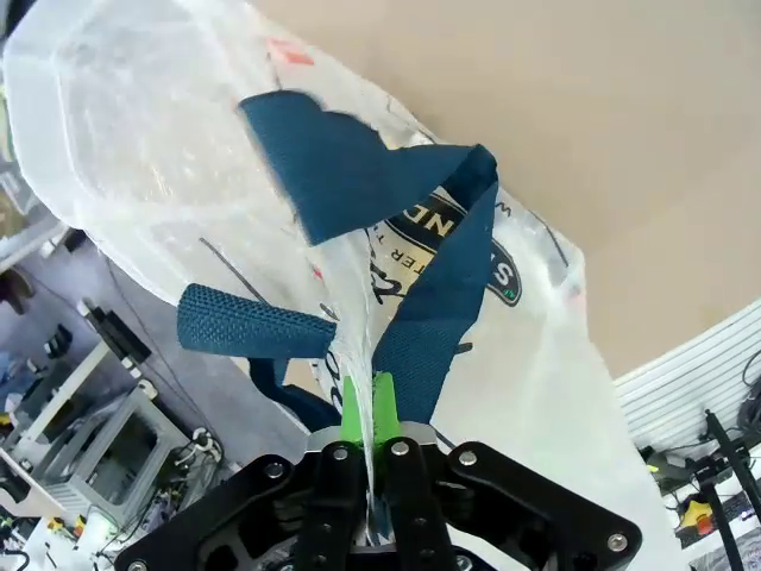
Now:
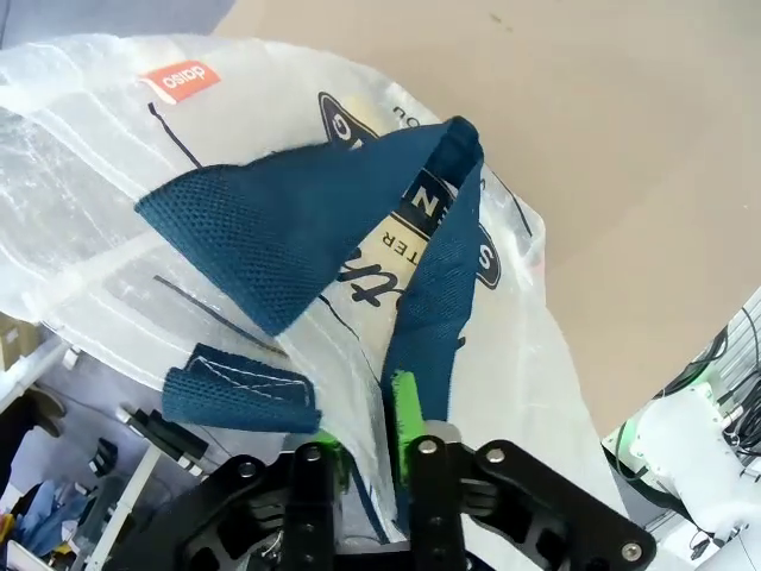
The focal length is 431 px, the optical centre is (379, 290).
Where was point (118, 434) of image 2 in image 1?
[75, 324]
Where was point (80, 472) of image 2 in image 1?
[34, 351]
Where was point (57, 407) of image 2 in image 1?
[27, 288]
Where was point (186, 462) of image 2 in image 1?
[129, 363]
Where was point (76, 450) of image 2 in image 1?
[35, 330]
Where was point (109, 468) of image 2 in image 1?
[62, 352]
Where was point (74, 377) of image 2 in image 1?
[47, 265]
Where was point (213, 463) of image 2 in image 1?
[153, 371]
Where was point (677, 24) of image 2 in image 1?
[543, 157]
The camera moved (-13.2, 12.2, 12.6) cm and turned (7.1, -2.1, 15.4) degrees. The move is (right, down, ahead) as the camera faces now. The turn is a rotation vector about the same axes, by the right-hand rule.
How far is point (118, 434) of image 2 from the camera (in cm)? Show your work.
Match in image 1: (75, 324)
Lens distortion: too large to triangulate
Depth by eye ≈ 176.2 cm
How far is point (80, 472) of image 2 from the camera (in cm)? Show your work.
Match in image 1: (34, 351)
Lens distortion: too large to triangulate
Depth by eye ≈ 194.2 cm
